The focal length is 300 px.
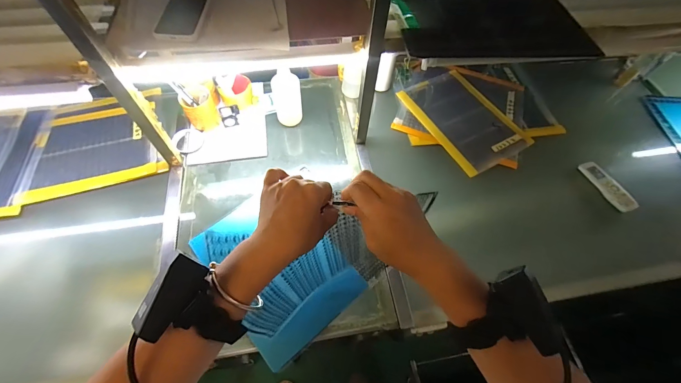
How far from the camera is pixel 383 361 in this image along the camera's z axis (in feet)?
3.825

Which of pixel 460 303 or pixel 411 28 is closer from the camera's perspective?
pixel 460 303

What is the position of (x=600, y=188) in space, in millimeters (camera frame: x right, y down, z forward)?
(707, -8, 814)

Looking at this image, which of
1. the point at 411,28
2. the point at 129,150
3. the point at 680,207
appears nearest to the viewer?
the point at 411,28

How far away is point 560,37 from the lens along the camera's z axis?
67.3cm

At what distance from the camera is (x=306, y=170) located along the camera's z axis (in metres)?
0.817

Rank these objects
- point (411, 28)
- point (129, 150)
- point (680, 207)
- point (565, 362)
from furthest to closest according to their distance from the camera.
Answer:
1. point (680, 207)
2. point (129, 150)
3. point (411, 28)
4. point (565, 362)

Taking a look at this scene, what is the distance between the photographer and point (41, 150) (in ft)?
2.628

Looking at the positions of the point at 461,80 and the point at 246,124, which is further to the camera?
the point at 461,80

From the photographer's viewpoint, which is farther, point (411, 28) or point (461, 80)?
point (461, 80)

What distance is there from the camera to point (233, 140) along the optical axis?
85.7 cm

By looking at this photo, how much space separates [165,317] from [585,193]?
3.355 ft

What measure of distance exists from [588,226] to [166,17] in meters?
1.135

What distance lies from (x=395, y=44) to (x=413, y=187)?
43.7cm

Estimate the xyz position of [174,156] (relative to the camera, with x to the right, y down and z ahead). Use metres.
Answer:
(-0.414, -0.088, 0.746)

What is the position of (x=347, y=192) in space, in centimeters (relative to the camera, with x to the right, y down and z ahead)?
(0.8, 0.2, 33.4)

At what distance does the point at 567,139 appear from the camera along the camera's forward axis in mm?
871

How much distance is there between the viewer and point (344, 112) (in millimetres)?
919

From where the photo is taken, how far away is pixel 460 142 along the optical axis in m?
0.868

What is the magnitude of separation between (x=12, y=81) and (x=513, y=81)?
1.278 meters

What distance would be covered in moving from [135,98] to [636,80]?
5.074ft

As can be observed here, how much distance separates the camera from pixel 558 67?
1.151 metres

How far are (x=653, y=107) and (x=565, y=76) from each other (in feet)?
0.956
